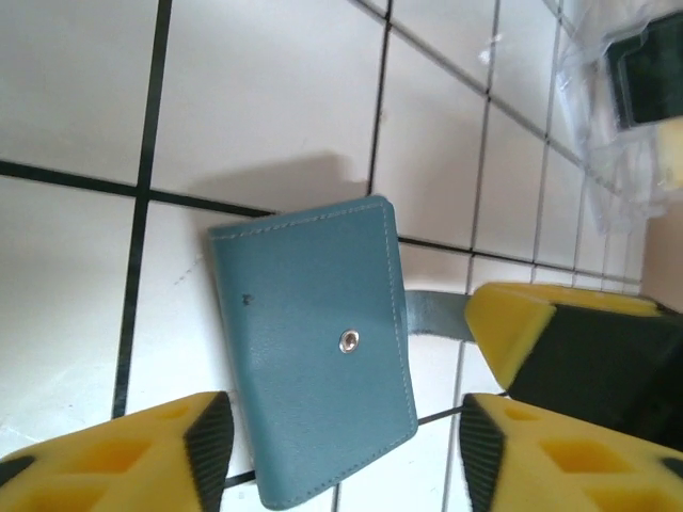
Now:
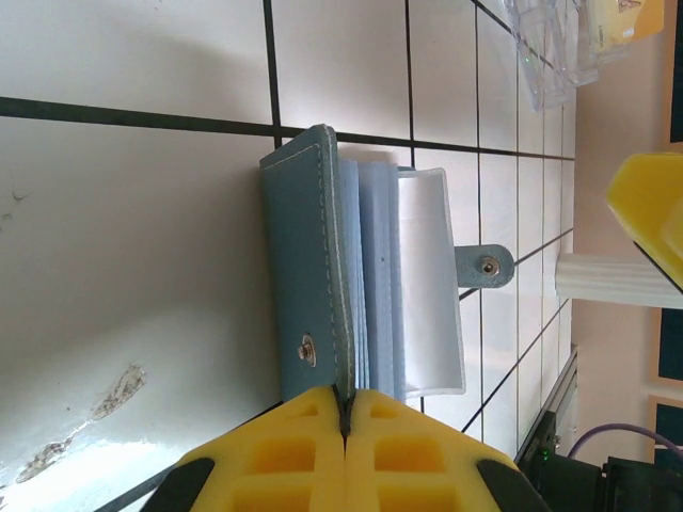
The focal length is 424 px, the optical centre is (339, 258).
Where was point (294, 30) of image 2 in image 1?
[390, 159]
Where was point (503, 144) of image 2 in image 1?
[560, 261]
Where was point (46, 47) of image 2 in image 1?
[232, 166]
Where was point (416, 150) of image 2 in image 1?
[474, 260]
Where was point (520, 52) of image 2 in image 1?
[587, 182]
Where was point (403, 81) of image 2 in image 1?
[472, 201]
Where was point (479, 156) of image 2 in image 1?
[534, 269]
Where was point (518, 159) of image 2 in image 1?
[574, 276]
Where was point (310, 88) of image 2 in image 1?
[394, 201]
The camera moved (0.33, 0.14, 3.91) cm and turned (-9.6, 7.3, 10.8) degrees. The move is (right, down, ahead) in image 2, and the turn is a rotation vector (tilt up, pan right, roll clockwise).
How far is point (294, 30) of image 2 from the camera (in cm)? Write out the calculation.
Same point in image 1: (390, 159)
Lens distortion: small
With the camera's turn undone = (390, 159) rotated by (9.6, -7.3, -10.8) degrees = (310, 78)
Shift in y = 78 − 30 = 48 px
Pixels from centre = 78 − 258 = -180 px
Depth = (focal length × move down − pixels from centre × move ahead) / shift = (424 × 0.14 − (-180) × 3.91) / 48 = (59.36 − (-703.8)) / 48 = 763.16 / 48 = 15.9 cm
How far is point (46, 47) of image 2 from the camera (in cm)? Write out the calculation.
Same point in image 1: (232, 166)
Lens distortion: small
With the camera's turn undone = (232, 166) rotated by (9.6, -7.3, -10.8) degrees = (141, 112)
Shift in x = 141 − 46 = 95 px
Pixels from centre = 141 − 339 = -198 px
Depth = (focal length × move right − pixels from centre × move ahead) / shift = (424 × 0.33 − (-198) × 3.91) / 95 = (139.92 − (-774.18)) / 95 = 914.1 / 95 = 9.6 cm
